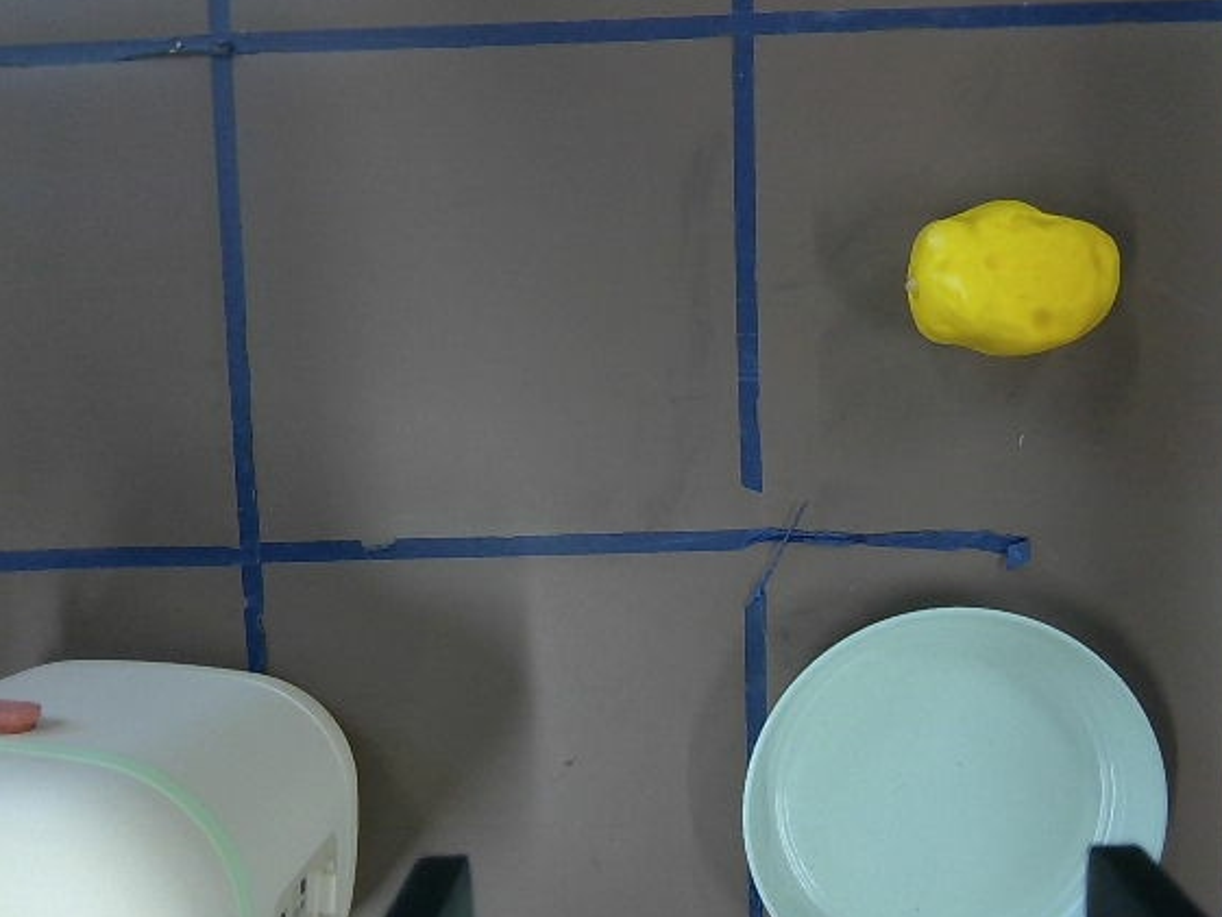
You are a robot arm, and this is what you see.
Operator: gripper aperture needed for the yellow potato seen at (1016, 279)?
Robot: About 9.1 centimeters.
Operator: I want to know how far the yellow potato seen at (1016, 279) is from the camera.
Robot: It's roughly 41.9 centimeters from the lens.
